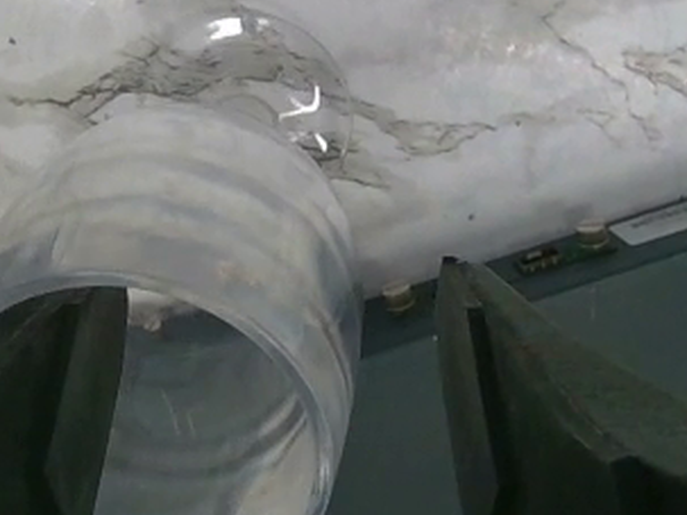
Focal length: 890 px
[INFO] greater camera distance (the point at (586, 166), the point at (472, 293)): the point at (586, 166)
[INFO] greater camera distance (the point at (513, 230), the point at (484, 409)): the point at (513, 230)
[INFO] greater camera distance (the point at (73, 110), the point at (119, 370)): the point at (73, 110)
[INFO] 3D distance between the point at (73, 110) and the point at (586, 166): 176mm
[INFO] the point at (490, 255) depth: 319mm
